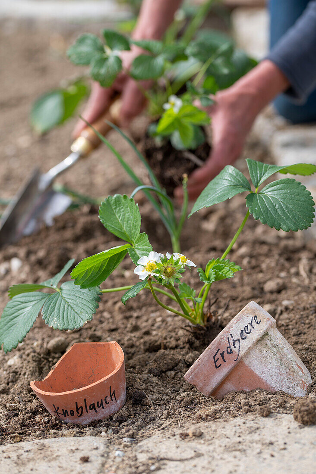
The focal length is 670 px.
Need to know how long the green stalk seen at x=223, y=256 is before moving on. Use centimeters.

11.2

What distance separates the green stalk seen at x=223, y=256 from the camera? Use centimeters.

53.3

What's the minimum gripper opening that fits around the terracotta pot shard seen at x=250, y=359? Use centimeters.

8.4

